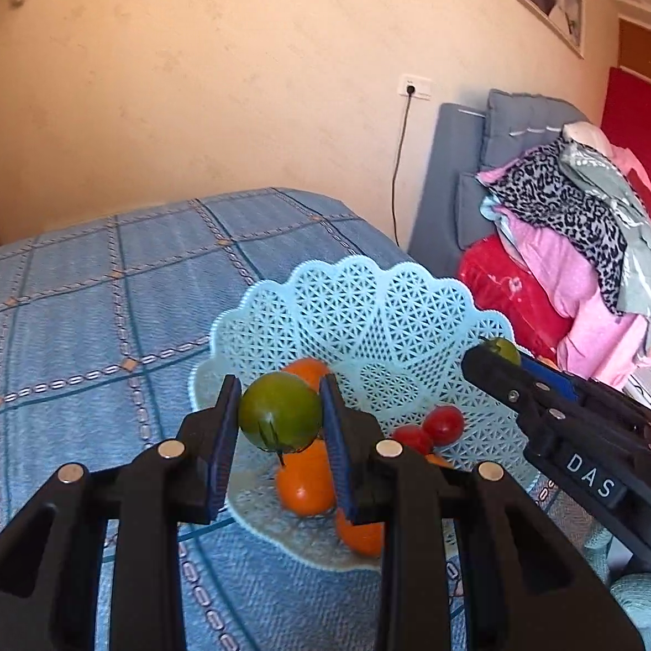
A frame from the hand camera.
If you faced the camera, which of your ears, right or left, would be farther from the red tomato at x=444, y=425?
right

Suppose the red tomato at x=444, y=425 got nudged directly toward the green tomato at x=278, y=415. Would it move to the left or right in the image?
left

